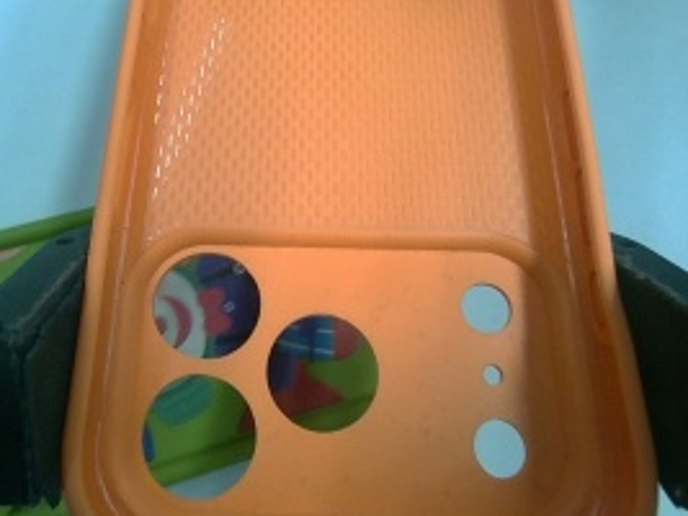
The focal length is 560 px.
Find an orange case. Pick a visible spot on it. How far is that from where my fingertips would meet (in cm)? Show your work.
Where the fingertips would meet: pixel (336, 251), depth ≈ 11.2 cm
Orange case: pixel (351, 140), depth ≈ 8.9 cm
Forward = object depth - fingertip depth = 8.9 - 11.2 = -2.3 cm
Right of the fingertips ≈ 0.0 cm
Down from the fingertips ≈ -1.9 cm
Distance = √(forward² + right² + down²) = √((-2.3)² + 0.0² + (-1.9)²) = 3.0 cm
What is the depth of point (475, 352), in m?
0.077
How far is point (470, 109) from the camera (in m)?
0.092
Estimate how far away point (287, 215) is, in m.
0.084
